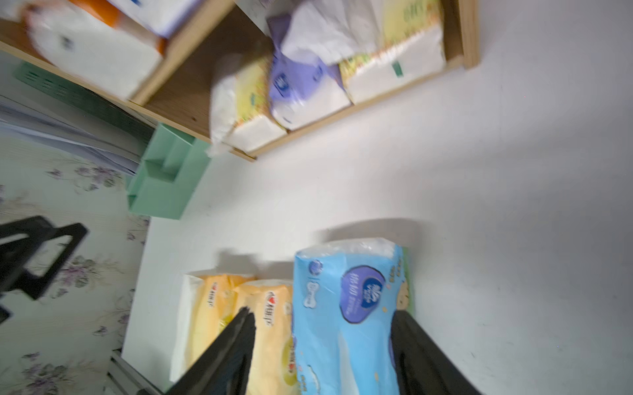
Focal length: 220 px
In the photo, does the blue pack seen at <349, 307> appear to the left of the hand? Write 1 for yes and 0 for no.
0
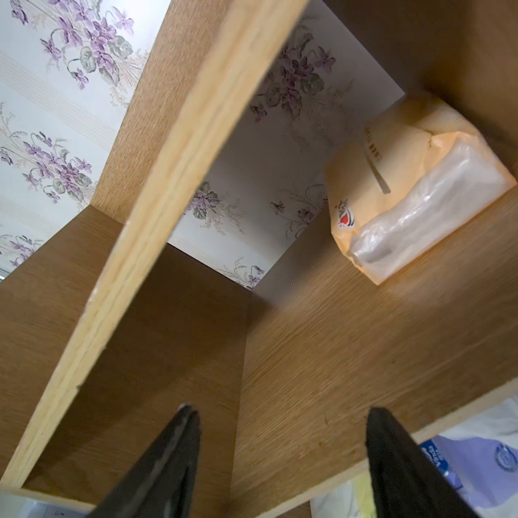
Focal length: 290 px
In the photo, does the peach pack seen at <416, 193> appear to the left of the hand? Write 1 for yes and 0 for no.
0
